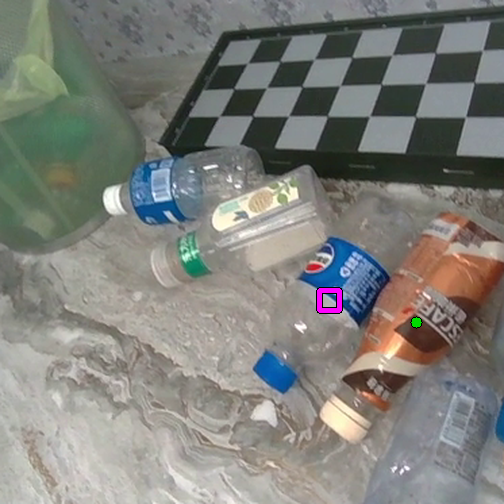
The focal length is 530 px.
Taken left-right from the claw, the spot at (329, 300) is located 2 inches to the right.
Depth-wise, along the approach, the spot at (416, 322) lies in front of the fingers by 8 inches.
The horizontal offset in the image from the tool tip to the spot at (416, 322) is 4 inches to the right.
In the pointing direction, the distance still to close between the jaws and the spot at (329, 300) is 10 inches.
